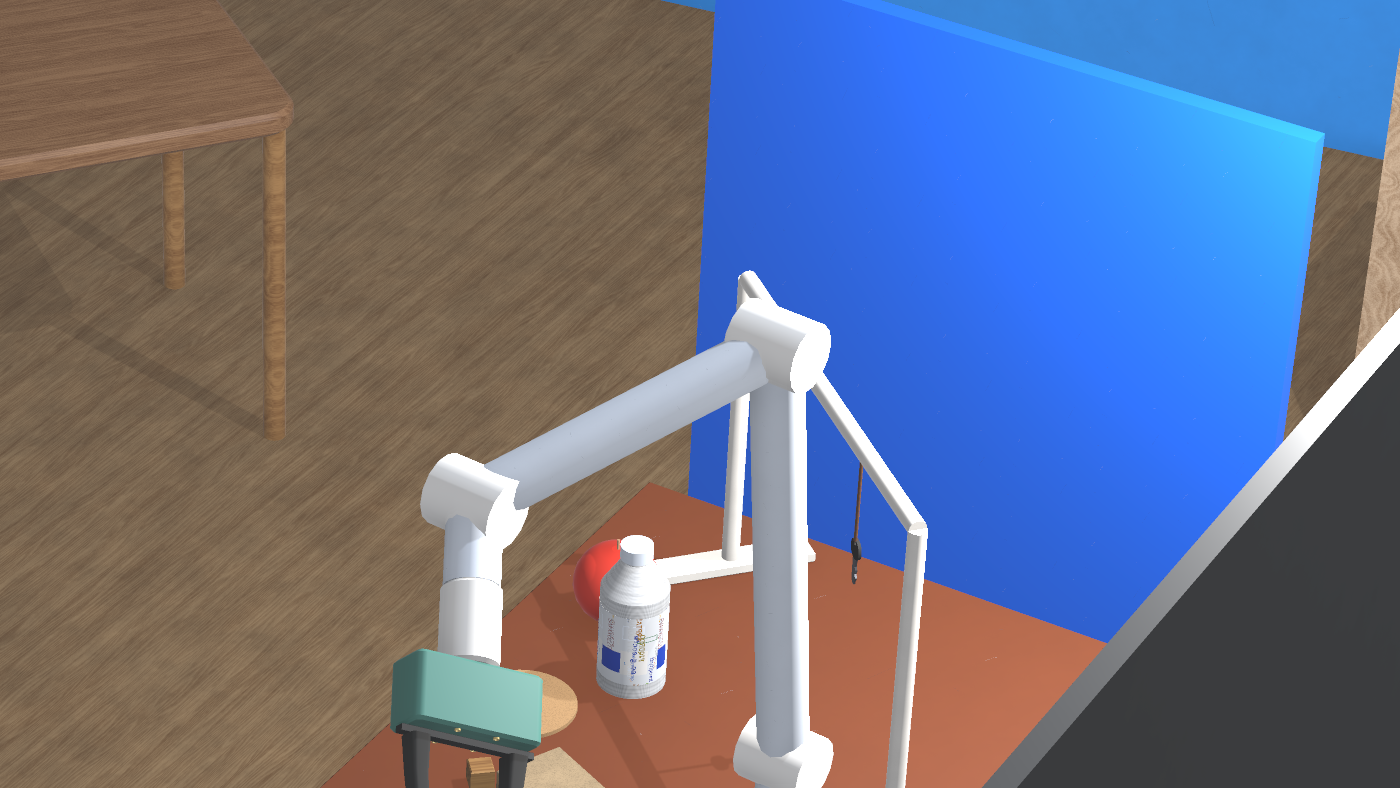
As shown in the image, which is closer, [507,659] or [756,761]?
[756,761]

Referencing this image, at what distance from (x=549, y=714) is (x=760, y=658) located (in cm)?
41.8

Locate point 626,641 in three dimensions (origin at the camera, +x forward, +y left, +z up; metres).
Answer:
(4.188, 0.066, -0.221)

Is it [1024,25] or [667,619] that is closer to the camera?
[667,619]

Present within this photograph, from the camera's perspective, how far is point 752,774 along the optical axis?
389.6 cm

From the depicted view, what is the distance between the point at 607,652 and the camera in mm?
4205

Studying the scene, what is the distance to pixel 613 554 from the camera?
14.055 feet

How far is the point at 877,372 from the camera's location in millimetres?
4454

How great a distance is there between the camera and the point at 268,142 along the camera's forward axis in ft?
18.16

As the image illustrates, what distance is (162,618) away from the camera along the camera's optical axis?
17.823 ft

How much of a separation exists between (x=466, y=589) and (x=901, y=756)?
1.995 ft

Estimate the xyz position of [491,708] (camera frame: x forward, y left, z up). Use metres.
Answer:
(3.527, 0.157, -0.236)

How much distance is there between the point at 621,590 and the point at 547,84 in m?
2.47

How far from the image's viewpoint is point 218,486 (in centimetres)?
566.9

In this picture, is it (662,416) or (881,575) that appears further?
(881,575)

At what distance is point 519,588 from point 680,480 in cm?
30.8

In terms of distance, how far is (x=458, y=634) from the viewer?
11.616ft

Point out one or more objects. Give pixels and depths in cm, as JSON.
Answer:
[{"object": "bottle", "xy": [633, 623], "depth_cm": 417.7}]
